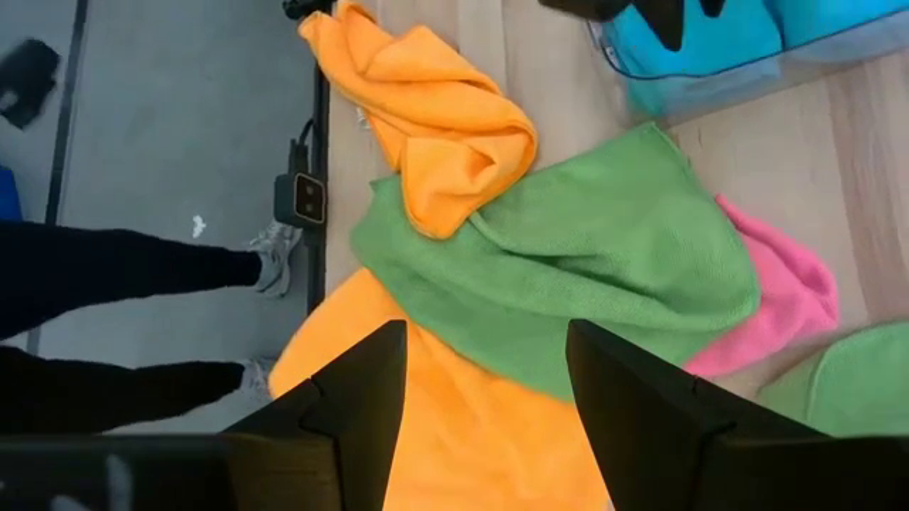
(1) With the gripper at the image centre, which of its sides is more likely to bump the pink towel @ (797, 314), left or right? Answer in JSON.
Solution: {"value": "right"}
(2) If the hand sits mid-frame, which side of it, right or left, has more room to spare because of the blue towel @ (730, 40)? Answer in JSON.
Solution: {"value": "left"}
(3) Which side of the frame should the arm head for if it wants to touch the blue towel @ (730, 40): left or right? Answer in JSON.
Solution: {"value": "right"}
